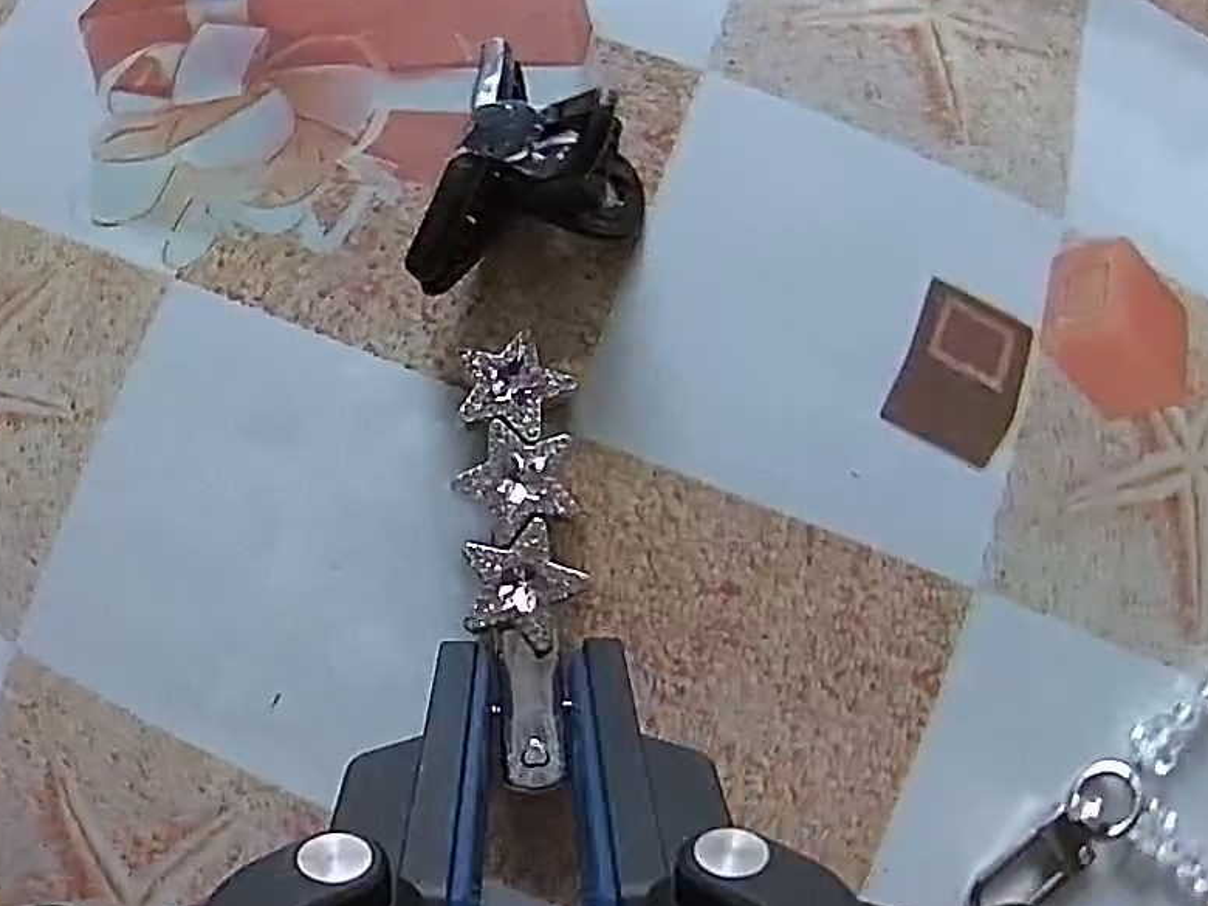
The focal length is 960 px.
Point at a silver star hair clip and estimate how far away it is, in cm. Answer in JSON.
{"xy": [516, 569], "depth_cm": 13.1}
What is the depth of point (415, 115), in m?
0.15
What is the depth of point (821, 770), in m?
0.12
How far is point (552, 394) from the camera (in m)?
0.14
